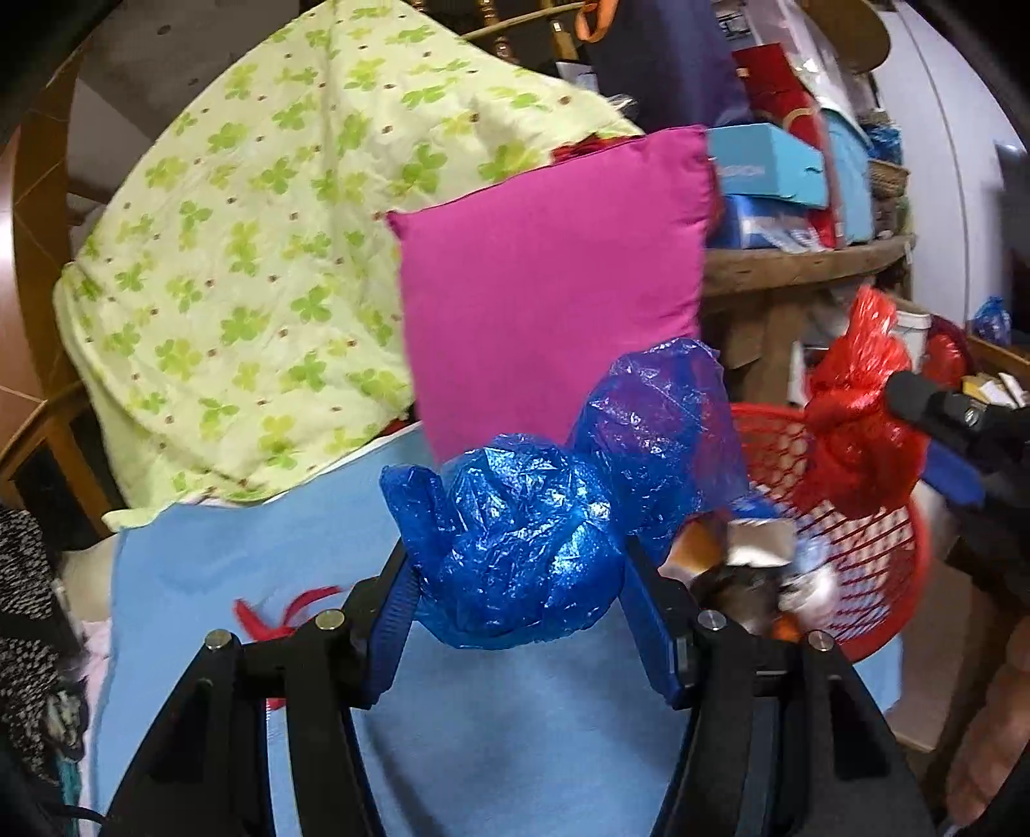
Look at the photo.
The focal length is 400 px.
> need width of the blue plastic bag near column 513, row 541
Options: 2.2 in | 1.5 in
2.2 in
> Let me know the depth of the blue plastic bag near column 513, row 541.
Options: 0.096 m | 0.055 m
0.096 m
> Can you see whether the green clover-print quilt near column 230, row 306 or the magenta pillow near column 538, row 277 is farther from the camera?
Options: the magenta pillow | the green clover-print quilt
the green clover-print quilt
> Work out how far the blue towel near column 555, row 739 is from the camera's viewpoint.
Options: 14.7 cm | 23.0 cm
23.0 cm
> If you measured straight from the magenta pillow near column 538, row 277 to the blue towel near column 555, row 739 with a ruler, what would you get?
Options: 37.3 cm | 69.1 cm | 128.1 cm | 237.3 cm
37.3 cm
